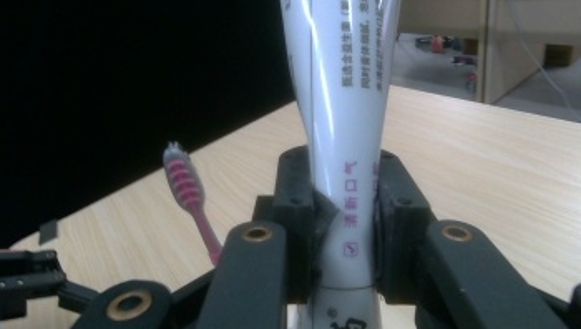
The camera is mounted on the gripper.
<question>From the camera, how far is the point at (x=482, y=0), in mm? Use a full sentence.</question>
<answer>The z-distance from the camera to the point at (x=482, y=0) is 1580 mm.</answer>
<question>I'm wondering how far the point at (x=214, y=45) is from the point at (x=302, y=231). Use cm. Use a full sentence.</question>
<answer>The direct distance between the point at (x=302, y=231) and the point at (x=214, y=45) works out to 61.2 cm.</answer>
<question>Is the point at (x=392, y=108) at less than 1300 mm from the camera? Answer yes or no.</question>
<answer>yes</answer>
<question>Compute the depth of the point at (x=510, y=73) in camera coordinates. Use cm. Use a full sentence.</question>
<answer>In this image, the depth of the point at (x=510, y=73) is roughly 175.6 cm.</answer>
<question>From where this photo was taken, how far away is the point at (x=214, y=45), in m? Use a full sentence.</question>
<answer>Measured from the camera, the point at (x=214, y=45) is 0.628 m away.</answer>
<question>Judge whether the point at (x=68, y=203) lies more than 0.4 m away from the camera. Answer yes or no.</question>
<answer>yes</answer>
